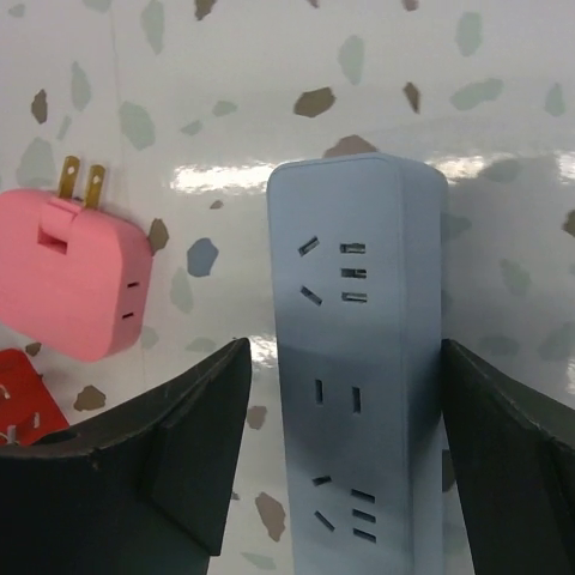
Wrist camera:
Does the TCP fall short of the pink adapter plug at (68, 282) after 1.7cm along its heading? yes
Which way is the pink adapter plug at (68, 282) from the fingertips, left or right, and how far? 4.0in left
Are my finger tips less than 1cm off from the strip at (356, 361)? no
